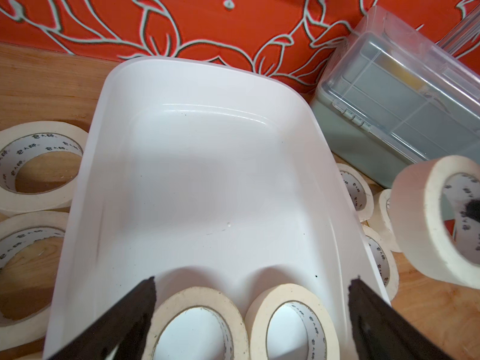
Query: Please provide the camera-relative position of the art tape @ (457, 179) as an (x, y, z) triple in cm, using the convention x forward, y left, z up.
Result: 20.3, -21.0, -0.5
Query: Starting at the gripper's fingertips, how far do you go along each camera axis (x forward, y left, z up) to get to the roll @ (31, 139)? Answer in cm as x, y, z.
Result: 15.5, 27.1, 9.1
